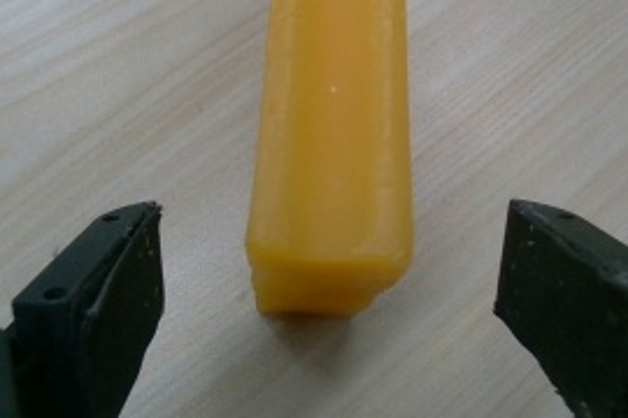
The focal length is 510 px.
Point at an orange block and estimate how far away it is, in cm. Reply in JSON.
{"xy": [333, 126], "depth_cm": 10.7}
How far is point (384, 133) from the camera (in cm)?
10.7
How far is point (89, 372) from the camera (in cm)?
6.7
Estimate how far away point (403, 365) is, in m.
0.140
